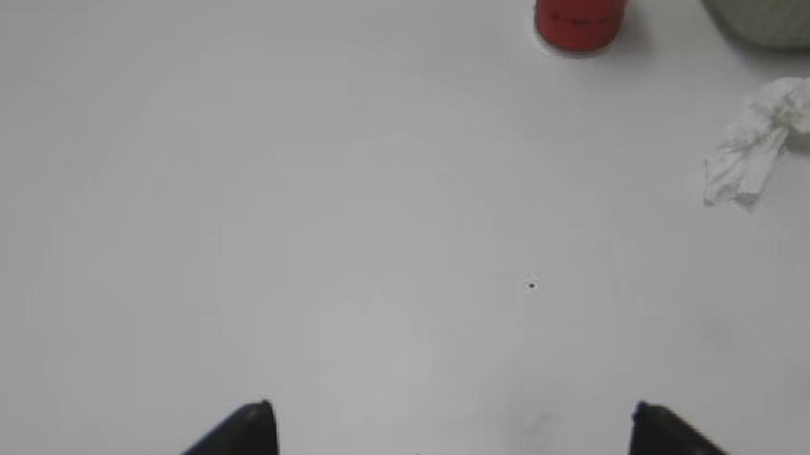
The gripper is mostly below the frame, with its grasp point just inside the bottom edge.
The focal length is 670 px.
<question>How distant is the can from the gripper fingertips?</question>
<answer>Approx. 349 mm</answer>
